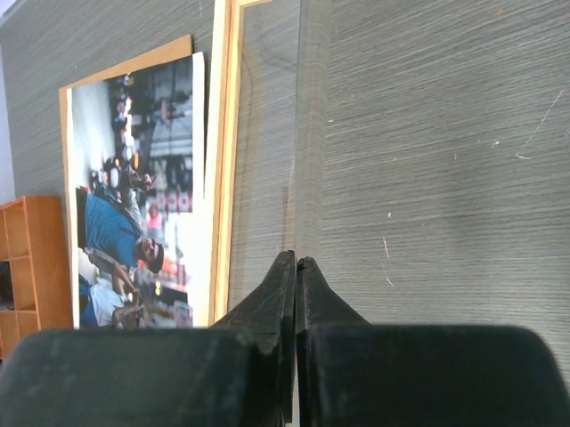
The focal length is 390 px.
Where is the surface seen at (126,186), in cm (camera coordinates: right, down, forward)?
(-19.9, -3.4, 49.6)

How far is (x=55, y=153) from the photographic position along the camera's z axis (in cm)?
62.2

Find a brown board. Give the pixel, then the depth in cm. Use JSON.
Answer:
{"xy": [109, 73], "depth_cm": 50.8}

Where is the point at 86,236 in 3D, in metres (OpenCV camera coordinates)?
(-0.284, 0.033, 0.565)

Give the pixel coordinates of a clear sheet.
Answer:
(310, 107)

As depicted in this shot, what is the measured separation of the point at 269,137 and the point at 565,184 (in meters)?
0.231

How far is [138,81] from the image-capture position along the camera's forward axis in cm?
46.9

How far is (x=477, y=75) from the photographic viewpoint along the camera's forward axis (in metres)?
0.244

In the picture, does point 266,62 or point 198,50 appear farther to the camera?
point 198,50

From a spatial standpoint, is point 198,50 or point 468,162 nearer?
point 468,162

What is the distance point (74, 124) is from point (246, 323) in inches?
23.24

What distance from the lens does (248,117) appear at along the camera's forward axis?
14.46 inches

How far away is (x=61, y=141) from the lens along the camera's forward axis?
0.605 meters

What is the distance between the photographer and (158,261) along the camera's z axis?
46.2 centimetres

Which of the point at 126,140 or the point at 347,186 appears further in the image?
the point at 126,140

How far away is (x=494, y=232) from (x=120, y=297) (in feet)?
1.509

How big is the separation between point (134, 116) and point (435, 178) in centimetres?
37.1

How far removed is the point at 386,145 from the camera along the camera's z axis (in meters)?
0.285

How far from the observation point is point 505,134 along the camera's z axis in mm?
235
